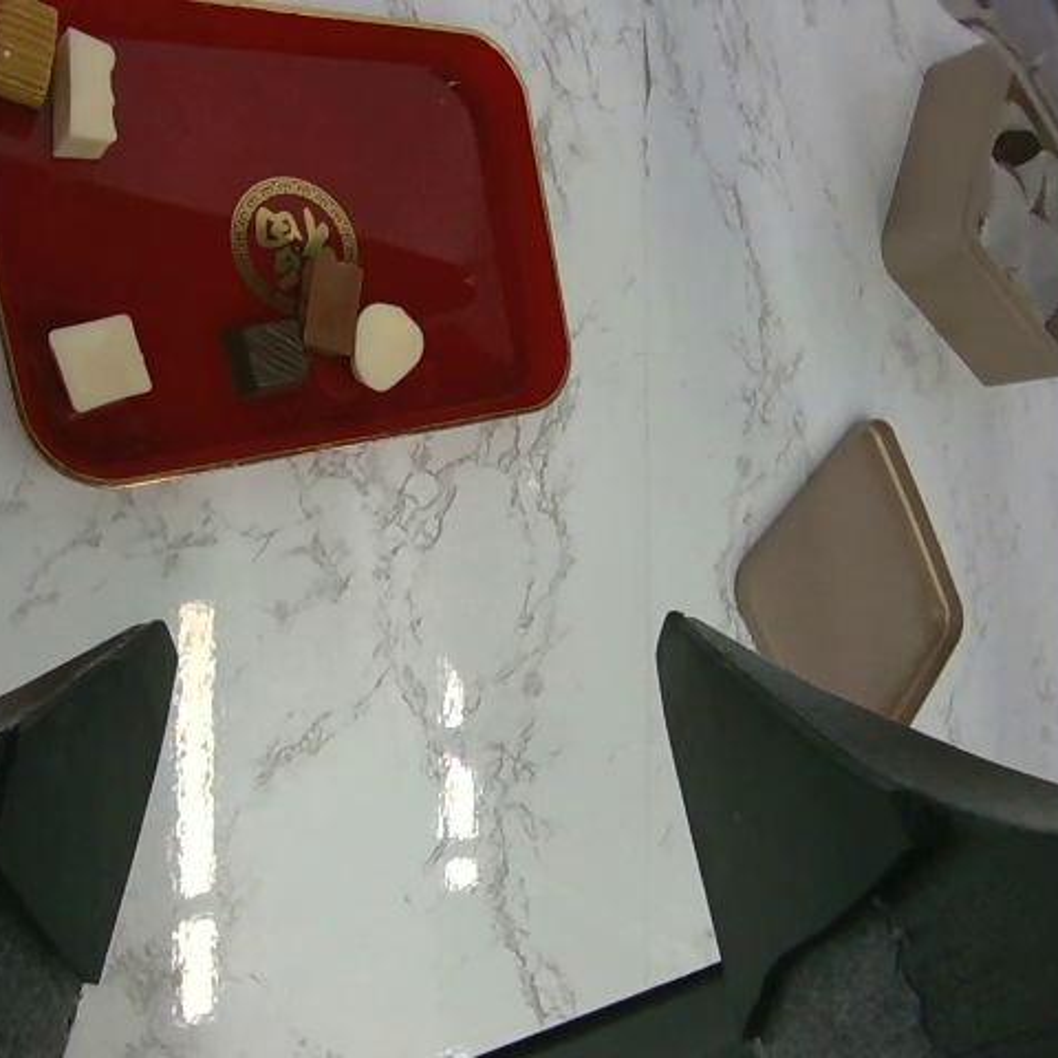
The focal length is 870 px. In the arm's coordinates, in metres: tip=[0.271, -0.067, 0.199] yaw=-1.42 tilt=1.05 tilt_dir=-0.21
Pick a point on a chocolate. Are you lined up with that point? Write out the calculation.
Chocolate: at (267, 351)
Where the gripper would land if lowered vertically: (139, 615)
Error right in the picture ~ 0.041 m
Error up in the picture ~ 0.098 m
Picture right, in the arm's axes = (cos(yaw), sin(yaw)) = (cos(-1.42), sin(-1.42)) = (0.150, -0.989)
Picture up, in the arm's axes = (-sin(yaw), cos(yaw)) = (0.989, 0.150)
Move = error right * picture right + error up * picture up = 0.041 * (0.150, -0.989) + 0.098 * (0.989, 0.150) = (0.103, -0.026) m
Goal = tip + move = (0.271, -0.067) + (0.103, -0.026) = (0.374, -0.093) m
Length of the move = sqrt(0.103**2 + (-0.026)**2) = 0.106 m
Lined up (within 0.02 m)? 0.106 >= 0.02, so no
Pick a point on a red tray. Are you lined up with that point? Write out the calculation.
Red tray: at (371, 137)
Where the gripper would land if lowered vertically: (139, 615)
Error right in the picture ~ 0.092 m
Error up in the picture ~ 0.200 m
Picture right, in the arm's axes = (cos(yaw), sin(yaw)) = (cos(-1.42), sin(-1.42)) = (0.150, -0.989)
Picture up, in the arm's axes = (-sin(yaw), cos(yaw)) = (0.989, 0.150)
Move = error right * picture right + error up * picture up = 0.092 * (0.150, -0.989) + 0.200 * (0.989, 0.150) = (0.212, -0.061) m
Goal = tip + move = (0.271, -0.067) + (0.212, -0.061) = (0.483, -0.128) m
Length of the move = sqrt(0.212**2 + (-0.061)**2) = 0.221 m
Lined up (within 0.02 m)? 0.221 >= 0.02, so no
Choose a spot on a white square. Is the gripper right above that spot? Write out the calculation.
White square: at (95, 353)
Where the gripper would land if lowered vertically: (139, 615)
Error right in the picture ~ -0.021 m
Error up in the picture ~ 0.087 m
Picture right, in the arm's axes = (cos(yaw), sin(yaw)) = (cos(-1.42), sin(-1.42)) = (0.150, -0.989)
Picture up, in the arm's axes = (-sin(yaw), cos(yaw)) = (0.989, 0.150)
Move = error right * picture right + error up * picture up = -0.021 * (0.150, -0.989) + 0.087 * (0.989, 0.150) = (0.083, 0.034) m
Goal = tip + move = (0.271, -0.067) + (0.083, 0.034) = (0.354, -0.033) m
Length of the move = sqrt(0.083**2 + 0.034**2) = 0.090 m
Lined up (within 0.02 m)? 0.090 >= 0.02, so no
